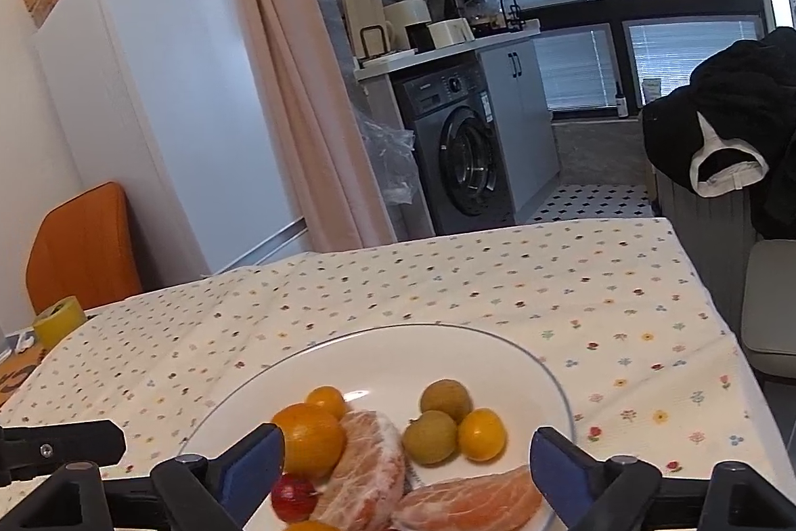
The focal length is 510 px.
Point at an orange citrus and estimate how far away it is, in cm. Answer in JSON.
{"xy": [313, 432], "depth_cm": 24.7}
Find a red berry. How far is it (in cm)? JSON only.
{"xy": [294, 496], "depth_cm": 23.1}
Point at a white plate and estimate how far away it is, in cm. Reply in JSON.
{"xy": [381, 368], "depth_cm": 30.2}
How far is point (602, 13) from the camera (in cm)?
212.9
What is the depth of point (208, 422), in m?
0.276
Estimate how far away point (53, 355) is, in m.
0.504
